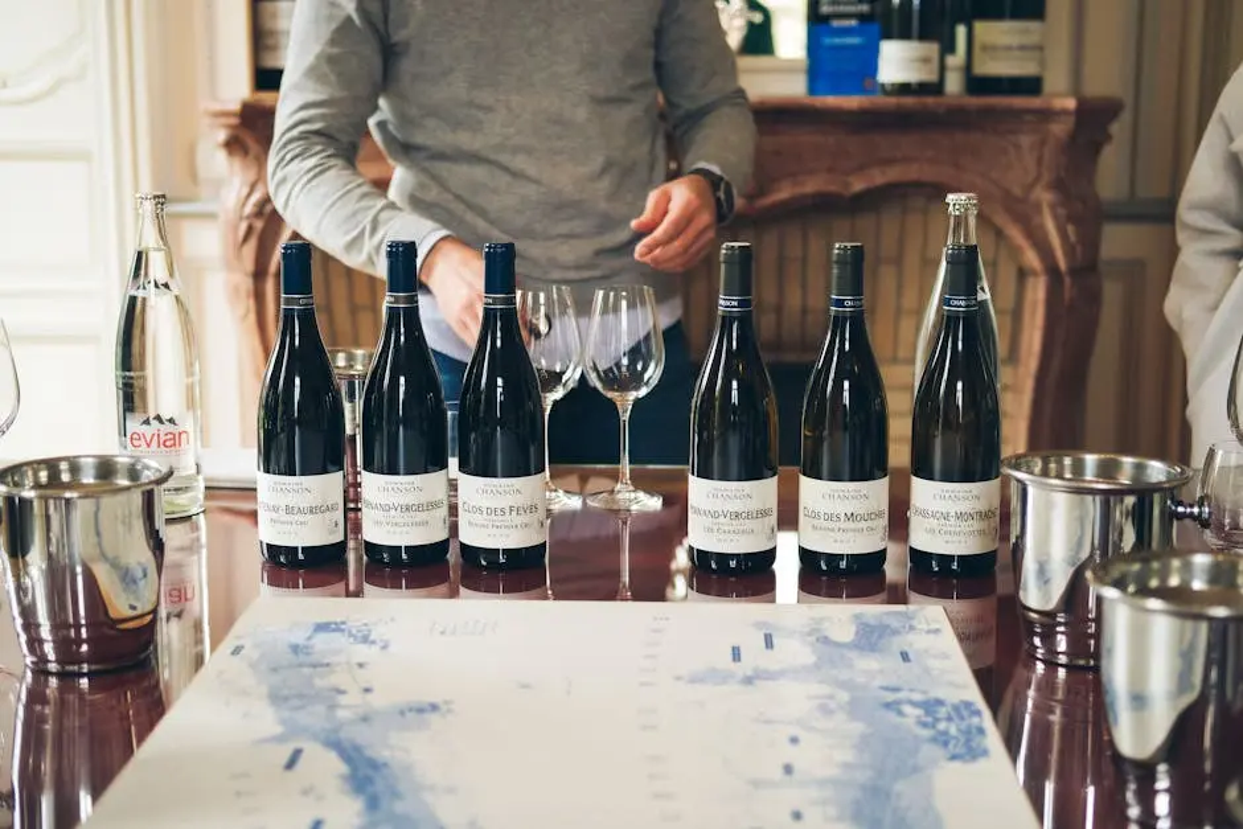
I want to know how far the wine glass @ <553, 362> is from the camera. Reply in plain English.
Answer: Measured from the camera, the wine glass @ <553, 362> is 7.0 feet away.
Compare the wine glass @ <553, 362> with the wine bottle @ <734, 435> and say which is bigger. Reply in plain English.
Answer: Comparing the real dimensions of the wine glass @ <553, 362> and the wine bottle @ <734, 435>, the bigger is the wine bottle.
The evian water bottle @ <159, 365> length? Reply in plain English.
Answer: Measured along its longest side, the evian water bottle @ <159, 365> is about 1.1 feet.
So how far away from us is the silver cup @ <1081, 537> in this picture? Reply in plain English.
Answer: The silver cup @ <1081, 537> sits 5.7 feet from the camera.
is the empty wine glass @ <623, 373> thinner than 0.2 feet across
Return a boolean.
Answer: false
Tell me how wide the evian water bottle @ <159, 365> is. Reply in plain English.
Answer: The width of the evian water bottle @ <159, 365> is 0.3 feet.
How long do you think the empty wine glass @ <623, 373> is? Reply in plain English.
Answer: At full length, the empty wine glass @ <623, 373> measures close to 0.7 feet.
